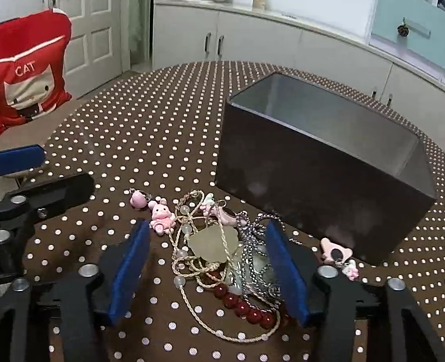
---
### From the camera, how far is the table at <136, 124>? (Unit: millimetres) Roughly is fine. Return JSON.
{"value_mm": 229}

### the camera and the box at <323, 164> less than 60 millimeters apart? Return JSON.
{"value": false}

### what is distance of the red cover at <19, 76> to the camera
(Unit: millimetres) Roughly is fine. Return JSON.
{"value_mm": 577}

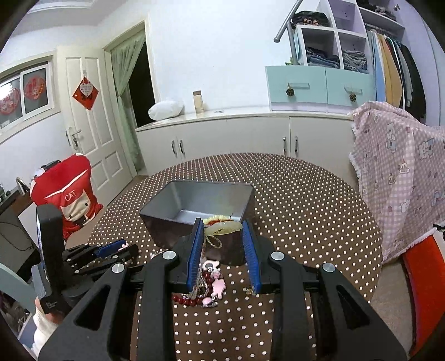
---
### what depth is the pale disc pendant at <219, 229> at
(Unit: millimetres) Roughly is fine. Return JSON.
{"value_mm": 122}

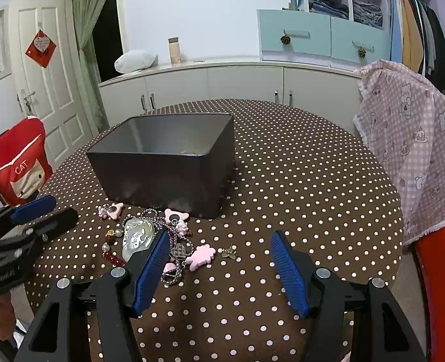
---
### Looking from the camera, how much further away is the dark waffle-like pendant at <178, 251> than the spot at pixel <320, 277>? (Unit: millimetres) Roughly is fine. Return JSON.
{"value_mm": 81}

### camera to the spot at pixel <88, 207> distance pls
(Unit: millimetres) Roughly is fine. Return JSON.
{"value_mm": 205}

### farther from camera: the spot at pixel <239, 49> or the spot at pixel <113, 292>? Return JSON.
{"value": "spot at pixel <239, 49>"}

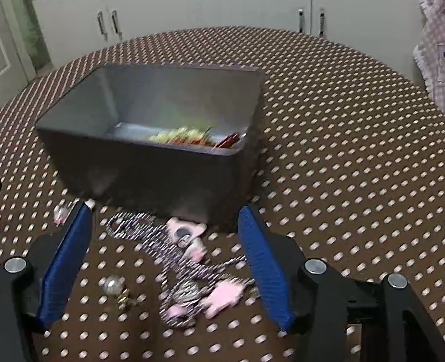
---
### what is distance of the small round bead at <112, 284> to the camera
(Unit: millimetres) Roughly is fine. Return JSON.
{"value_mm": 159}

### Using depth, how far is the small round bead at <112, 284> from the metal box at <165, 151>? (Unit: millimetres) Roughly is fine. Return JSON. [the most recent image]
{"value_mm": 85}

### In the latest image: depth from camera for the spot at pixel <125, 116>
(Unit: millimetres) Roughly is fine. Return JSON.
{"value_mm": 262}

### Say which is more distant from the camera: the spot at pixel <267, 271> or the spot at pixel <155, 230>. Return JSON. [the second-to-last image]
{"value": "spot at pixel <155, 230>"}

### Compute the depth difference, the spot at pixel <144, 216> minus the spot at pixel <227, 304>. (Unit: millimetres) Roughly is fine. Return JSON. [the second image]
{"value_mm": 57}

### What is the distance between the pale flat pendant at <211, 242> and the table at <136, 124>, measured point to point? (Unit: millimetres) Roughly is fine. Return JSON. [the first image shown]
{"value_mm": 151}

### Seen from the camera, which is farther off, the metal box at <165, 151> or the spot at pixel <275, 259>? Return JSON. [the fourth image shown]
{"value": "metal box at <165, 151>"}

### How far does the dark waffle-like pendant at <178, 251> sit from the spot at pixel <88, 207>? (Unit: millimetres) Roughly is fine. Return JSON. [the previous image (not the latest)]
{"value_mm": 144}

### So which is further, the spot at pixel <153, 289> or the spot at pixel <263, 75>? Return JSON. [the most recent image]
{"value": "spot at pixel <263, 75>"}

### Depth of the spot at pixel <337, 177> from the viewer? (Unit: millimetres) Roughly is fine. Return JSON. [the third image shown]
{"value_mm": 214}

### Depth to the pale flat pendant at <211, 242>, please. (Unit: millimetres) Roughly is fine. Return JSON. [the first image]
{"value_mm": 136}

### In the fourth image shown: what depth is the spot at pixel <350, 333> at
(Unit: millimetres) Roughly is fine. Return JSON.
{"value_mm": 139}

